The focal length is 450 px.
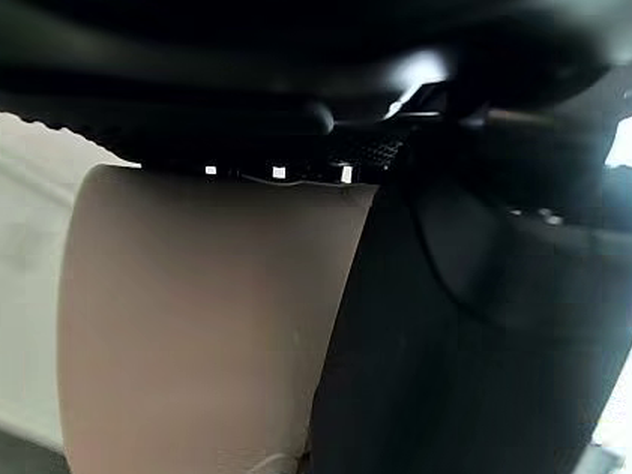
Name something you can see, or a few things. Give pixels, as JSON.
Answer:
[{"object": "cup", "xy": [206, 327]}]

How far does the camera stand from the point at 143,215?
3.53 inches

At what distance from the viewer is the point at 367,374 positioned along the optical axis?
0.243 feet

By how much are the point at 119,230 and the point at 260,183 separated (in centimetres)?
3.0

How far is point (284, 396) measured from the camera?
88 millimetres

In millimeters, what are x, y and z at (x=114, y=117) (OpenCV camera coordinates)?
(-29, -17, 64)

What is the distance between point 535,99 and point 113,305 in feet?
0.251

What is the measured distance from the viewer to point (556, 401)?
6.3cm

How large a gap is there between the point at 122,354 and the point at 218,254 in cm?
2.6

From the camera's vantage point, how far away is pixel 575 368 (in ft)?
0.203

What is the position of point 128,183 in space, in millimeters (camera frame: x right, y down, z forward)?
(-39, -11, 91)

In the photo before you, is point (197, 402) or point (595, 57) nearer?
point (595, 57)

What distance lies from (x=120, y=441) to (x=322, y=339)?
4.2 cm

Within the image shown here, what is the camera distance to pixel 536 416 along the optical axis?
64 mm

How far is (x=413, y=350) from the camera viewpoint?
68mm

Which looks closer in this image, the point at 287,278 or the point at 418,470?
the point at 418,470

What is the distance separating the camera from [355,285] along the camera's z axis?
0.079 metres
